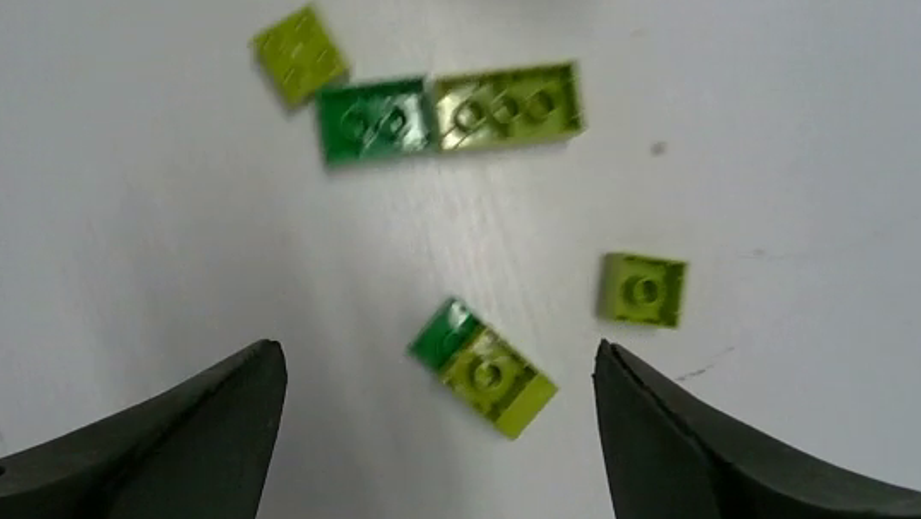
### Looking from the bottom of the picture upward, is the green lego @ (x=517, y=107) seen earlier than the green brick @ (x=642, y=286)?
no

### Suppose a camera move to centre the green brick @ (x=642, y=286) is too small. Which side of centre will the green brick @ (x=642, y=286) still be on, right or left?
right

